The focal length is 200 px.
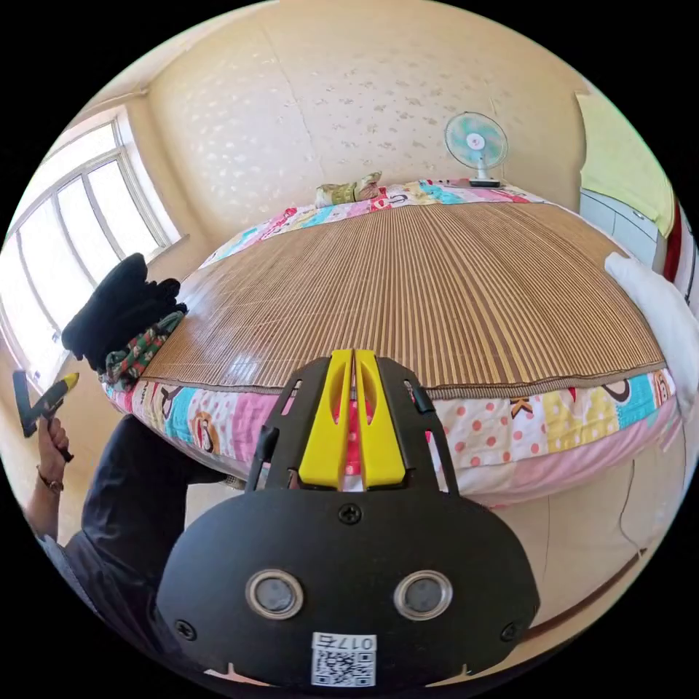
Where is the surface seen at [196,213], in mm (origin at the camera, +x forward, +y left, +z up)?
(1679, 1788, 1705)

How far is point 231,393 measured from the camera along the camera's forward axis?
30.3cm

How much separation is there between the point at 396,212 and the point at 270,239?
0.702 metres

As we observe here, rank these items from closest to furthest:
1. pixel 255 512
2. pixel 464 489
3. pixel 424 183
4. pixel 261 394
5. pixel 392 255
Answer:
pixel 255 512 < pixel 464 489 < pixel 261 394 < pixel 392 255 < pixel 424 183

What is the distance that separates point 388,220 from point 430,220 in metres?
0.175

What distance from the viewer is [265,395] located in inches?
10.92

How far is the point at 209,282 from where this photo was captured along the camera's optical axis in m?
0.874

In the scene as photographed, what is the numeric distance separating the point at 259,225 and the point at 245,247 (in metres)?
0.783

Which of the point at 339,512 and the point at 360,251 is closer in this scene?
the point at 339,512

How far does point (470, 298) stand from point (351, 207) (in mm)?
1223

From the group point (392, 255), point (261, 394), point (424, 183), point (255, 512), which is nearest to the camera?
point (255, 512)

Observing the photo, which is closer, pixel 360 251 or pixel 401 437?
pixel 401 437

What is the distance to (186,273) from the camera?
5.609 feet

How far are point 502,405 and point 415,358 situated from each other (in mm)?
122

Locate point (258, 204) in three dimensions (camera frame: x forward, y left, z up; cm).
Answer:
(163.8, 90.9, 156.4)

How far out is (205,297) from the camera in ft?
2.365

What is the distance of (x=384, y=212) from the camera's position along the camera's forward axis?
807mm

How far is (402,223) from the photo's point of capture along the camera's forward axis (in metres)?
0.640

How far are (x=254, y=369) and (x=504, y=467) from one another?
375 mm

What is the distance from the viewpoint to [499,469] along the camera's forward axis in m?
0.153

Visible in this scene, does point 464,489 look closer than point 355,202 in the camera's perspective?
Yes

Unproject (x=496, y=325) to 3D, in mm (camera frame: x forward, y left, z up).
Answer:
(256, -224, 46)

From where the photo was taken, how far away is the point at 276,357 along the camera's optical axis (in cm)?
33.3
